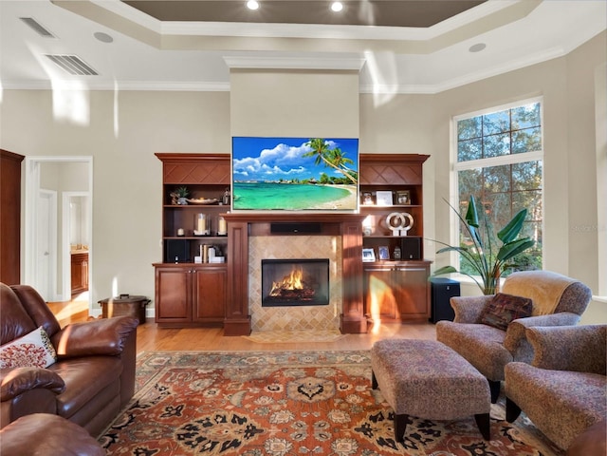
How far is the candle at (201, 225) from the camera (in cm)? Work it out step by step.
Endpoints: (201, 213), (201, 235)
Real size ≈ 33.7 cm
Size in the image = 235 - 213 = 22 px
Focal length ≈ 310 px
Distance from the camera = focal length · real size / size in the image = 310 · 33.7 / 22 = 474.9 cm
